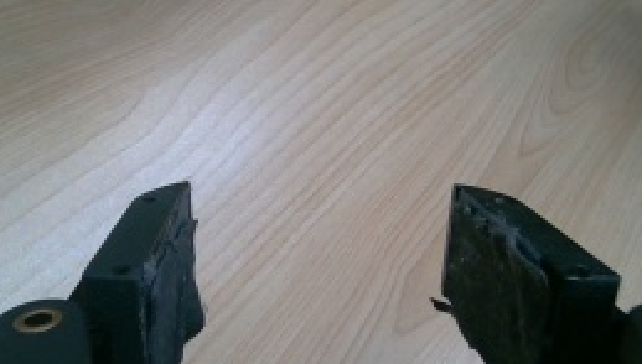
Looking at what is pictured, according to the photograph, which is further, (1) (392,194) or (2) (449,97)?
(2) (449,97)

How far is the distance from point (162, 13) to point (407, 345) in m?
0.164

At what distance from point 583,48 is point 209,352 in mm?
307

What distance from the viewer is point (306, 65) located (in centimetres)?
24.3

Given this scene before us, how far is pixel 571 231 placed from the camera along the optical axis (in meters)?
0.274

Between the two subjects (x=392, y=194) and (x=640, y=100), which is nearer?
(x=392, y=194)

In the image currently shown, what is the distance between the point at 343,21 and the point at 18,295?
0.190m

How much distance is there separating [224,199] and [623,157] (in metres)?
0.244

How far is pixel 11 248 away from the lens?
153mm

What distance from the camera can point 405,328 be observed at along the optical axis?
0.673ft

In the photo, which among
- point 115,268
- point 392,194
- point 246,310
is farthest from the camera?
point 392,194

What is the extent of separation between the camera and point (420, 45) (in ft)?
0.935

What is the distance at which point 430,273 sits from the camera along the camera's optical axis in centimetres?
22.2

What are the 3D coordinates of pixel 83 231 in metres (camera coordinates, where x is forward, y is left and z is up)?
(0.165, 0.076, -0.016)

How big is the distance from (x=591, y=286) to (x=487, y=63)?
0.251 m

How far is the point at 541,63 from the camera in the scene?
0.328 m

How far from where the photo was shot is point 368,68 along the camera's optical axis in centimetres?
26.0

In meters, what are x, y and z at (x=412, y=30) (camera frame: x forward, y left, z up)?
(0.288, -0.046, 0.077)

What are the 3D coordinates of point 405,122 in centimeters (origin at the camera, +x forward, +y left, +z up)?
(25.5, -3.8, 2.7)

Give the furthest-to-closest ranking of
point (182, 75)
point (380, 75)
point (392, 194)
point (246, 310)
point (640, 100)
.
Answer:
1. point (640, 100)
2. point (380, 75)
3. point (392, 194)
4. point (182, 75)
5. point (246, 310)

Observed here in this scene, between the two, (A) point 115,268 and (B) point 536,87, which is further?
(B) point 536,87

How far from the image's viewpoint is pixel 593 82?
13.58 inches

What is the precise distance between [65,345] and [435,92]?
0.778 feet
